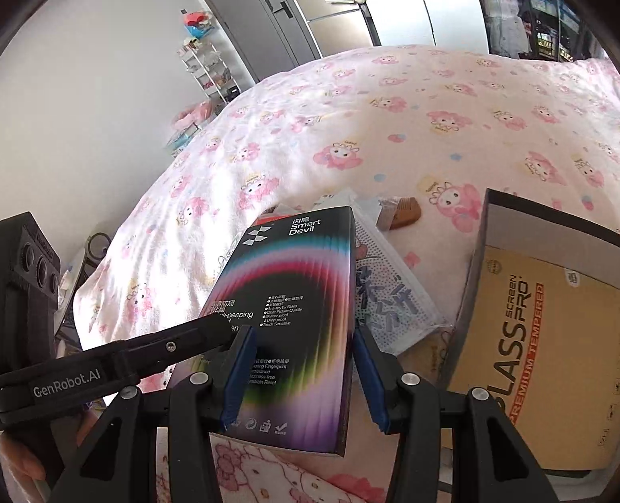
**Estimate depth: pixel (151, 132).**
About 1.62 m from the camera.

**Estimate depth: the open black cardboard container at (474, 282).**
About 0.15 m from the camera.

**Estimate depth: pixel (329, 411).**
About 0.09 m from the camera.

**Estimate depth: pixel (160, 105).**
About 1.60 m from the camera.

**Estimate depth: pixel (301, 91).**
About 0.71 m from the camera.

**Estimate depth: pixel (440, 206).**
About 0.29 m from the camera.

